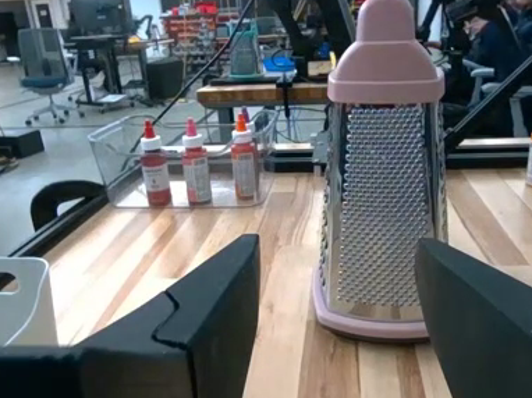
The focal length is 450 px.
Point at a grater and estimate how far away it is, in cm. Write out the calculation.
Pixel: (380, 170)
Opposite edges: (327, 161), (445, 170)
Size in the image = √((445 - 327)² + (170 - 161)²) = 118 px
Physical size ≈ 8.7 cm
Depth = focal length × physical size / size in the image = 450 × 8.7 / 118 = 33.2 cm
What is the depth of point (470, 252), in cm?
48.7
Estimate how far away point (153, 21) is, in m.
4.324
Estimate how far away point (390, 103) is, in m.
0.309
